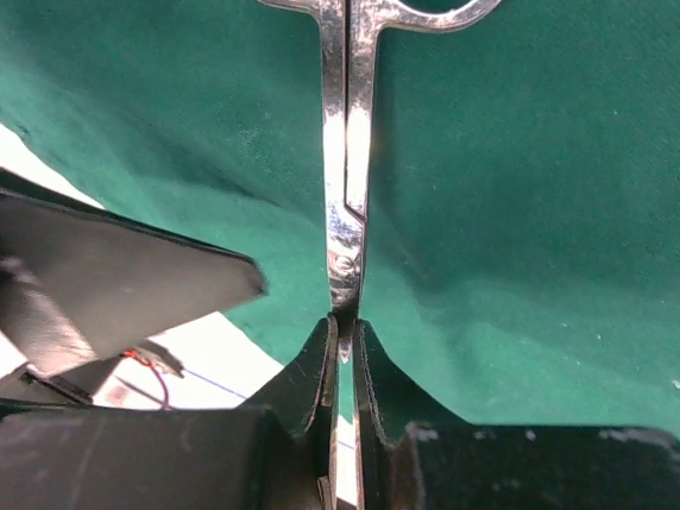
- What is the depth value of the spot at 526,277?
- Estimated at 124 millimetres.
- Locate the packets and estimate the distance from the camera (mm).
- I'd need a view that shows the packets, and this one doesn't.
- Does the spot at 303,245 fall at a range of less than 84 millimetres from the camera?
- No
